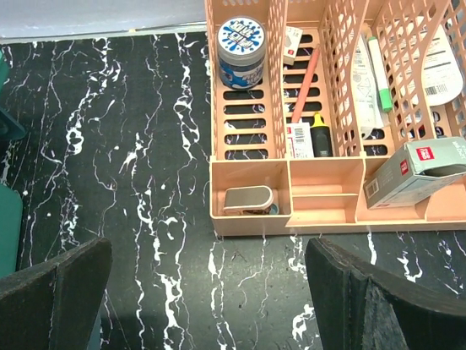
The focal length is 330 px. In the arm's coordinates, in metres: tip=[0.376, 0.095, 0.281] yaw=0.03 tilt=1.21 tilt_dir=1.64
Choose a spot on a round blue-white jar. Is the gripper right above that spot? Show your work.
Round blue-white jar: pixel (241, 35)
Going straight down, the gripper lands at: (231, 290)
Error right in the picture: about 0.019 m
Error up in the picture: about 0.307 m
Picture right, in the arm's axes = (cos(yaw), sin(yaw)) = (cos(0.03), sin(0.03)) = (1.000, 0.030)
Picture up, in the arm's axes = (-sin(yaw), cos(yaw)) = (-0.030, 1.000)
Move = error right * picture right + error up * picture up = 0.019 * (1.000, 0.030) + 0.307 * (-0.030, 1.000) = (0.010, 0.308) m
Target = tip + move = (0.376, 0.095) + (0.010, 0.308) = (0.386, 0.403) m
Length of the move = sqrt(0.010^2 + 0.308^2) = 0.308 m
Lined up (within 0.02 m)? 0.308 >= 0.02, so no
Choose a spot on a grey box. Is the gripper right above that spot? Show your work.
Grey box: pixel (423, 166)
Going straight down, the gripper lands at: (231, 290)
Error right in the picture: about 0.175 m
Error up in the picture: about 0.092 m
Picture right, in the arm's axes = (cos(yaw), sin(yaw)) = (cos(0.03), sin(0.03)) = (1.000, 0.030)
Picture up, in the arm's axes = (-sin(yaw), cos(yaw)) = (-0.030, 1.000)
Move = error right * picture right + error up * picture up = 0.175 * (1.000, 0.030) + 0.092 * (-0.030, 1.000) = (0.172, 0.097) m
Target = tip + move = (0.376, 0.095) + (0.172, 0.097) = (0.548, 0.192) m
Length of the move = sqrt(0.172^2 + 0.097^2) = 0.197 m
Lined up (within 0.02 m)? 0.197 >= 0.02, so no
